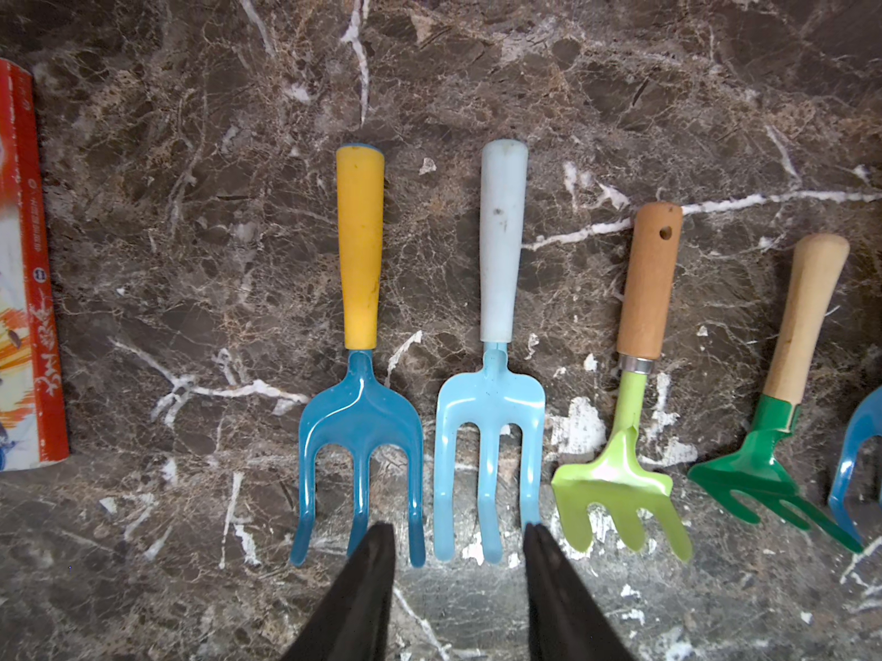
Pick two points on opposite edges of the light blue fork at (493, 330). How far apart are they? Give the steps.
Real size ≈ 21.5 cm
Opposite edges: (484, 556), (502, 139)
Apparent size = sqrt((502 - 484)^2 + (556 - 139)^2) = 417 px
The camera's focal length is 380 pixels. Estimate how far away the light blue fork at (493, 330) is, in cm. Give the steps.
Distance = focal length * real size / apparent size = 380 * 21.5 / 417 = 19.6 cm
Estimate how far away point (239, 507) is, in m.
0.22
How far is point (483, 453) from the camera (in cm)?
21.9
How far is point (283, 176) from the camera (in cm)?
21.6
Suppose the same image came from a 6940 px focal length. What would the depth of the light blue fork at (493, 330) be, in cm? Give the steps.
Distance = focal length * real size / apparent size = 6940 * 21.5 / 417 = 357.8 cm
